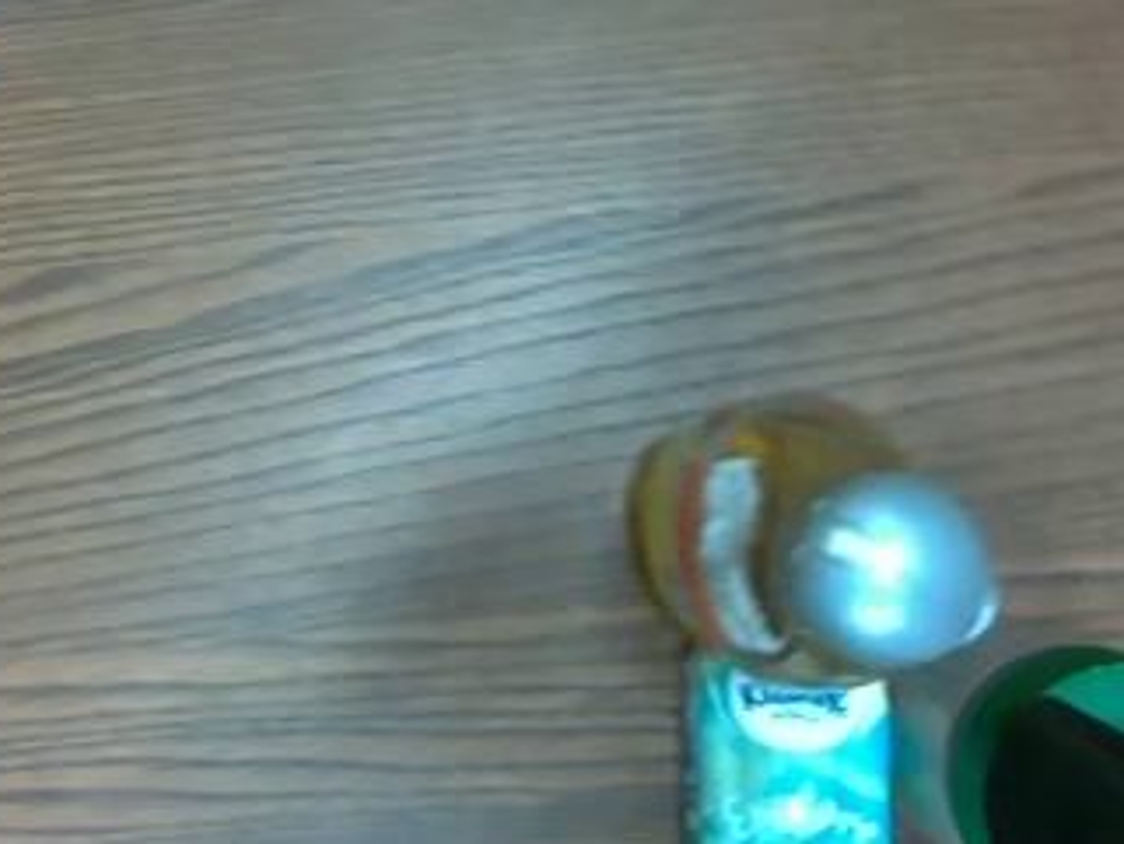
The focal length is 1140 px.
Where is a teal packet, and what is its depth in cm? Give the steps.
Location: (786, 740)
Edge pixels: (691, 801), (891, 801)
Apparent span = 891 - 691 = 200 px
Actual span ≈ 5.2 cm
Depth = focal length · actual span / apparent span = 1140 · 5.2 / 200 = 29.6 cm
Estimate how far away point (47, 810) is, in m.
0.335
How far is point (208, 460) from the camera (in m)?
0.346
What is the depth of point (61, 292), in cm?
35.5
